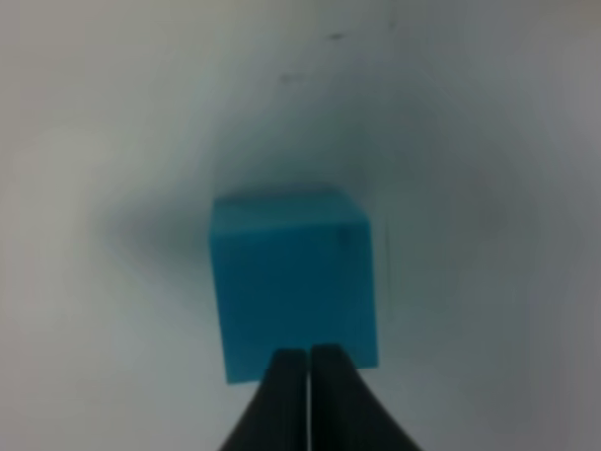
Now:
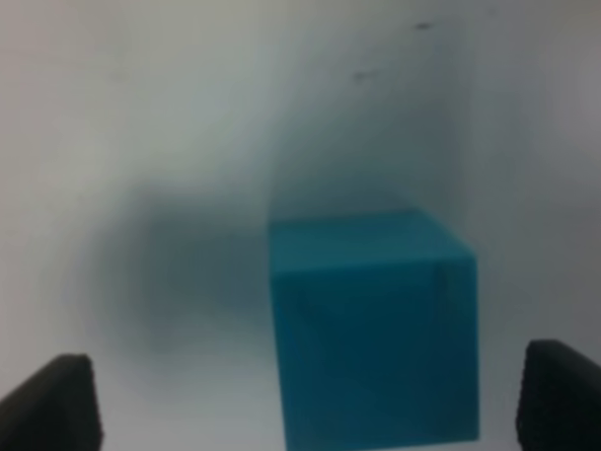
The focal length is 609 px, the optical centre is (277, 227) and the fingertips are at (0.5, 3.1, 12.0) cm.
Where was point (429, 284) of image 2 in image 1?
[333, 242]
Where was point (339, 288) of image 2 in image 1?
[264, 245]
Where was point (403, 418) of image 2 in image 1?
[318, 345]
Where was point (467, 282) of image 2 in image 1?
[365, 238]
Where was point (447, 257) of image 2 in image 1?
[347, 222]
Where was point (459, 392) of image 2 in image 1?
[362, 323]
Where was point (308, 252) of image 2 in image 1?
[242, 219]
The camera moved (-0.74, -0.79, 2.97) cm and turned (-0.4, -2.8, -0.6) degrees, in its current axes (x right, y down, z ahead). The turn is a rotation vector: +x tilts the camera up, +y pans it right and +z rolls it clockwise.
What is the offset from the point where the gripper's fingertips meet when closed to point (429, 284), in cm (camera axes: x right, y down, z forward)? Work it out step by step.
Match in image 1: (333, 242)
Lens distortion: small
Without the rotation = (333, 242) rotated by (0.4, 2.8, 0.6) degrees = (363, 239)
Disparity in x = 363 − 429 = -66 px
Pixels from centre = 363 − 277 = 86 px
Depth = (focal length × move right − pixels from centre × move ahead) ÷ disparity = (609 × (-0.74) − 86 × 2.97) ÷ (-66) = (-450.66 − 255.42) ÷ (-66) = -706.08 ÷ (-66) = 10.7 cm
Right of the camera = (x − centre x) × depth ÷ focal length = (429 − 277) × 10.7 ÷ 609 = 2.7 cm
Down from the camera = (y − centre y) × depth ÷ focal length = (284 − 227) × 10.7 ÷ 609 = 1.0 cm
Offset = (right, down, depth) − fingertips = (2.7, 1.0, 10.7) − (0.5, 3.1, 12.0) = (2.2, -2.1, -1.3) cm
Between the fingers? no
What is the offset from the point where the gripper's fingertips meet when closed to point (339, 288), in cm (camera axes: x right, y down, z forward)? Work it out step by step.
Match in image 1: (264, 245)
Lens distortion: small
Without the rotation = (264, 245) rotated by (0.4, 2.8, 0.6) degrees = (294, 241)
Disparity in y = 241 − 288 = -47 px
Pixels from centre = 241 − 227 = 14 px
Depth = (focal length × move down − pixels from centre × move ahead) ÷ disparity = (609 × (-0.79) − 14 × 2.97) ÷ (-47) = (-481.11 − 41.58) ÷ (-47) = -522.69 ÷ (-47) = 11.1 cm
Right of the camera = (x − centre x) × depth ÷ focal length = (339 − 277) × 11.1 ÷ 609 = 1.1 cm
Down from the camera = (y − centre y) × depth ÷ focal length = (288 − 227) × 11.1 ÷ 609 = 1.1 cm
Offset = (right, down, depth) − fingertips = (1.1, 1.1, 11.1) − (0.5, 3.1, 12.0) = (0.6, -2.0, -0.9) cm
Between the fingers? no
